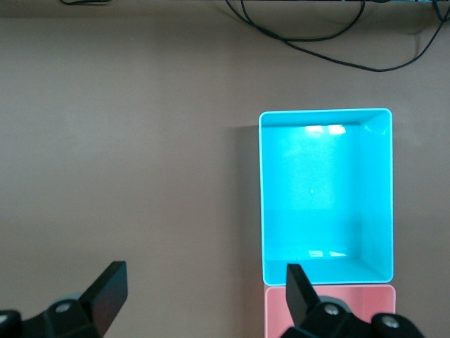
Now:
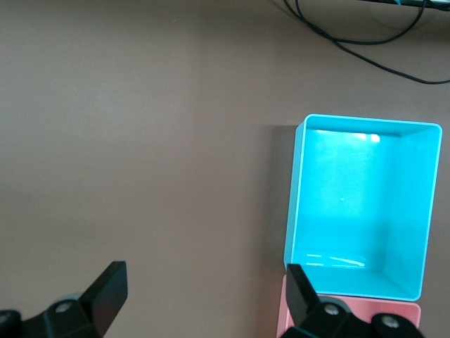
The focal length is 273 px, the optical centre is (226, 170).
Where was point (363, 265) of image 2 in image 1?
[340, 254]
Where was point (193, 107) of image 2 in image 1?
[158, 118]
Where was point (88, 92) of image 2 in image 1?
[57, 115]
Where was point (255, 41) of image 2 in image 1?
[210, 50]
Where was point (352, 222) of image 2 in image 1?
[324, 212]
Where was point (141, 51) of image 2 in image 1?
[103, 71]
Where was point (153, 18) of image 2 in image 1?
[111, 39]
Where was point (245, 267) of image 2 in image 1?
[225, 269]
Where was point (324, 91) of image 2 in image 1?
[281, 89]
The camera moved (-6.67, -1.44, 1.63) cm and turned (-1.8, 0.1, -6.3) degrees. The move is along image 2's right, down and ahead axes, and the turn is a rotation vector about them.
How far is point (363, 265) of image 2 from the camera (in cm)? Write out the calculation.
In image 1: (340, 254)
Lens distortion: small
Without the rotation = (340, 254) rotated by (1.8, -0.1, 6.3) degrees = (329, 256)
Parallax in x = 329 − 363 = -34 px
Pixels from centre = 329 − 226 = 103 px
Depth = (focal length × move right − pixels from centre × move ahead) ÷ parallax = (273 × (-6.67) − 103 × 1.63) ÷ (-34) = (-1820.91 − 167.89) ÷ (-34) = -1988.8 ÷ (-34) = 58.5 cm
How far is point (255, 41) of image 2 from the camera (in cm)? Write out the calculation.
In image 1: (210, 50)
Lens distortion: small
Without the rotation = (210, 50) rotated by (1.8, -0.1, 6.3) degrees = (223, 39)
Parallax in x = 223 − 255 = -32 px
Pixels from centre = 223 − 226 = -3 px
Depth = (focal length × move right − pixels from centre × move ahead) ÷ parallax = (273 × (-6.67) − (-3) × 1.63) ÷ (-32) = (-1820.91 − (-4.89)) ÷ (-32) = -1816.02 ÷ (-32) = 56.8 cm
